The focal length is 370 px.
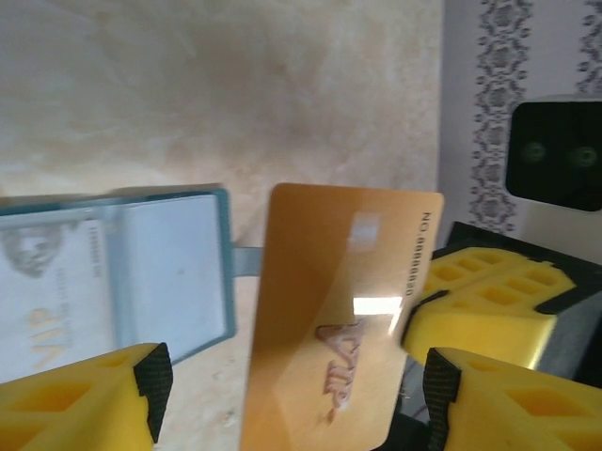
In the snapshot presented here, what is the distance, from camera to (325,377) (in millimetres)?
99

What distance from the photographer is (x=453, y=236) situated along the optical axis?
0.602 ft

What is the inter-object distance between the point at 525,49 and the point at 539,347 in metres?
0.61

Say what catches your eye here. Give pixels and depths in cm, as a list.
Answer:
- gold credit card (330, 309): 9.3 cm

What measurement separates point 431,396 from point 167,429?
0.660 ft

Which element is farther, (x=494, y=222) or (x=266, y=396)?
(x=494, y=222)

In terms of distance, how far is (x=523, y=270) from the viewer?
130 mm

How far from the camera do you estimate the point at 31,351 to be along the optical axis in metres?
0.16

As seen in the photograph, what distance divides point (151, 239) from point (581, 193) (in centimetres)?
20.0

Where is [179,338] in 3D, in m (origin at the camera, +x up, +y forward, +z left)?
(-0.067, 0.225, 0.071)

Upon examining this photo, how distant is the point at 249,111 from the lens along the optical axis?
261 mm

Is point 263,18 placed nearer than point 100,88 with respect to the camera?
No

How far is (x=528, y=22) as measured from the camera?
542 mm

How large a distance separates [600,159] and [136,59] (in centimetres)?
21.5

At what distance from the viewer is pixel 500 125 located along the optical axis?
585 millimetres

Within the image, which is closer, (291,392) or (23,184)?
(291,392)

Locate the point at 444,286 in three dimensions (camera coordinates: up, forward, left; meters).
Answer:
(-0.019, 0.120, -0.049)

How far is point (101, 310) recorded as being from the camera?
0.18 meters
